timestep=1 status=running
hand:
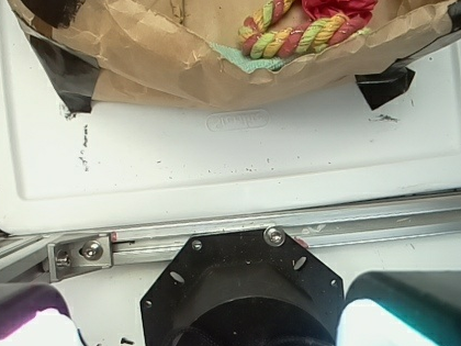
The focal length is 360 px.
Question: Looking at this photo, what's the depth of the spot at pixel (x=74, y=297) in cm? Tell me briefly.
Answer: Maybe 30.6 centimetres.

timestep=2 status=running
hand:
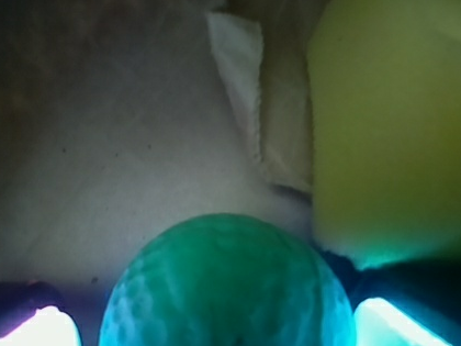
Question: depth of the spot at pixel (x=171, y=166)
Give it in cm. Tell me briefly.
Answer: 8.3 centimetres from the camera.

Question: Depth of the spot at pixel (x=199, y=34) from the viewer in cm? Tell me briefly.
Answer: 8.5 centimetres or so.

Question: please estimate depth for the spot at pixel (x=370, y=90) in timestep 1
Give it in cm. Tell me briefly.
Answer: It's 29.0 centimetres away.

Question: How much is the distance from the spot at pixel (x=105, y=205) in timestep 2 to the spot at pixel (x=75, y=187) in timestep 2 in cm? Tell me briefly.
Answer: approx 0.8 centimetres

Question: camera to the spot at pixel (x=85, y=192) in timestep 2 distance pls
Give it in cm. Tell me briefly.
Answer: Roughly 8.1 centimetres from the viewpoint.

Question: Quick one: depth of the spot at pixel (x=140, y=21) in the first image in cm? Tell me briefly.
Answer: Estimated at 15.7 centimetres.

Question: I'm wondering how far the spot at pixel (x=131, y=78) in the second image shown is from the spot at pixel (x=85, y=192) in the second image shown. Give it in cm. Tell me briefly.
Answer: ~2.9 centimetres

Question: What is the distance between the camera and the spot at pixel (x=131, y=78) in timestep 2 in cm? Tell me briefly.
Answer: Somewhere near 8.3 centimetres.

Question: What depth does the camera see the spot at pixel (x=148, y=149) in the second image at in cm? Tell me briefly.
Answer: Looks like 8.3 centimetres.

